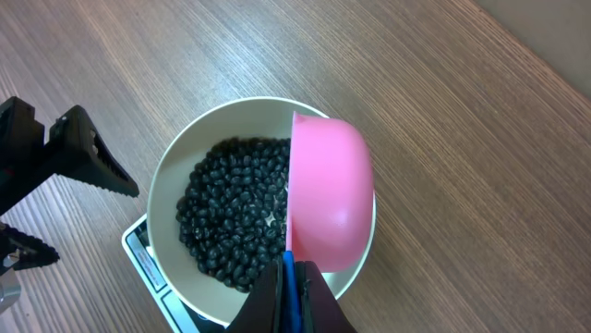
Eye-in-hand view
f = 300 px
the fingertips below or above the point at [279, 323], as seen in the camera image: above
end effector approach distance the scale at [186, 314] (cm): 12.9
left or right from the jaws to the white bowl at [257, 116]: left
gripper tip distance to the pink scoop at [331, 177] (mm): 45
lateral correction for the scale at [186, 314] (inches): left by 4.1
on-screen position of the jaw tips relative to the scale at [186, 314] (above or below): above
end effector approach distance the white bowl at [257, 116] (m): 0.174
